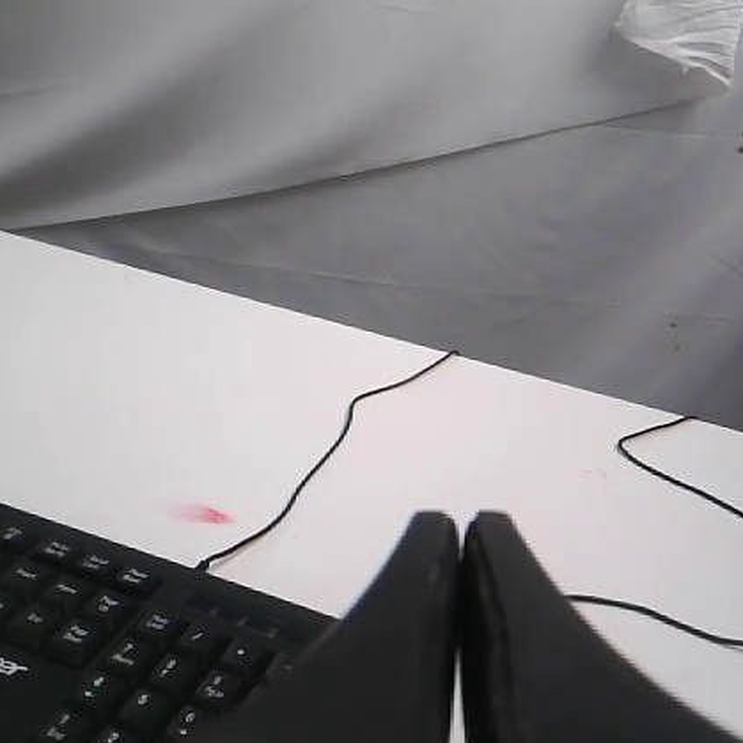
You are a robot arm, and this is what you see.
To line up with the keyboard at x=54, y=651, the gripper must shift left.
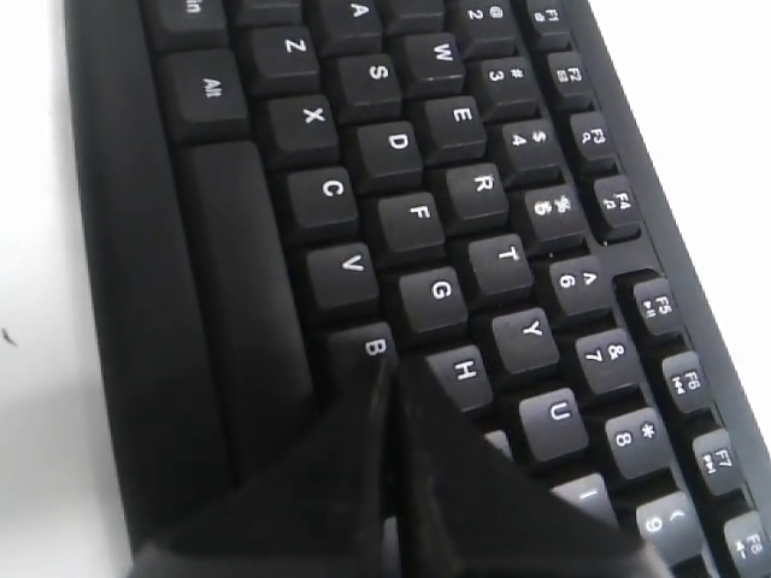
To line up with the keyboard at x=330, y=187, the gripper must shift left.
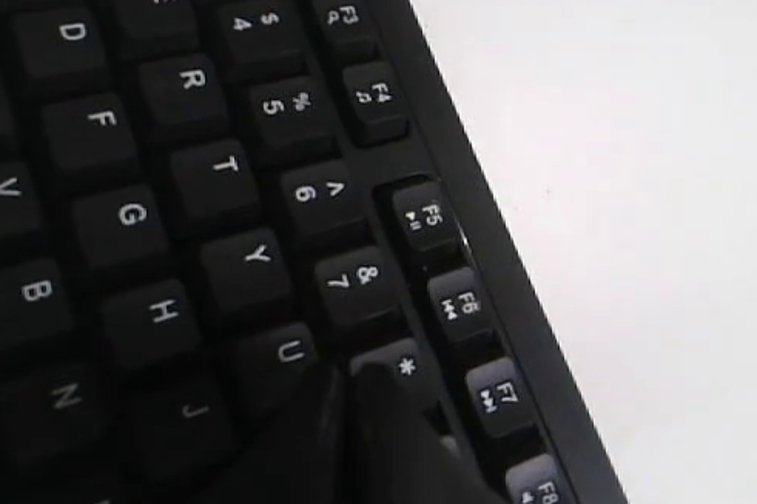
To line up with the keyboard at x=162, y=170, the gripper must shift left.
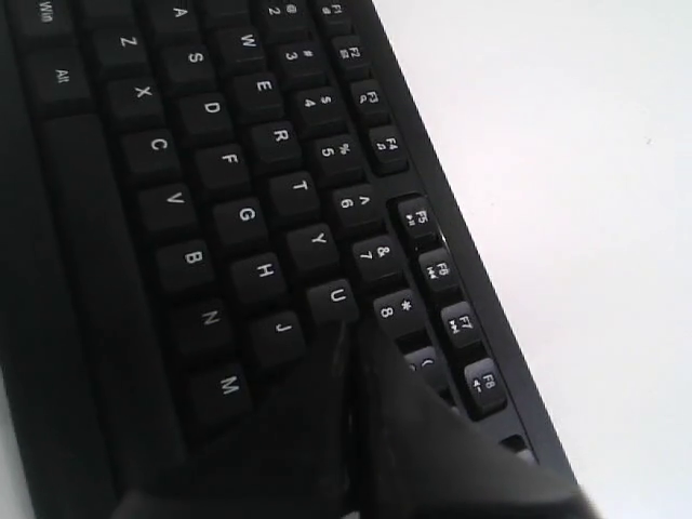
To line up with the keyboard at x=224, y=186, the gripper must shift left.
